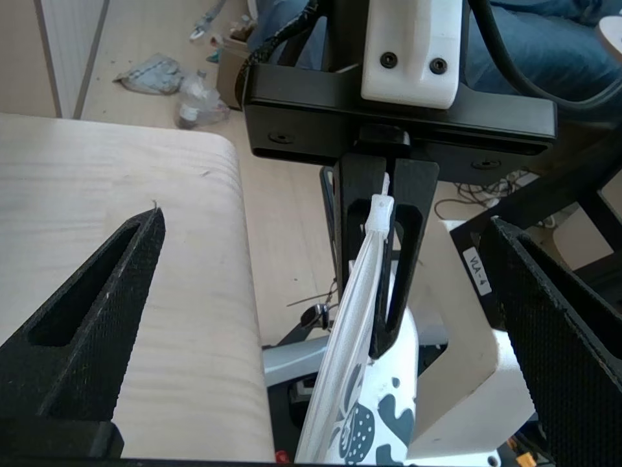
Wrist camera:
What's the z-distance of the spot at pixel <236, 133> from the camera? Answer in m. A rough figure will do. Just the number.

1.63

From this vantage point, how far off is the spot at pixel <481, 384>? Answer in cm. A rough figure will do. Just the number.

31

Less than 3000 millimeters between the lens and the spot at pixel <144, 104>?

yes

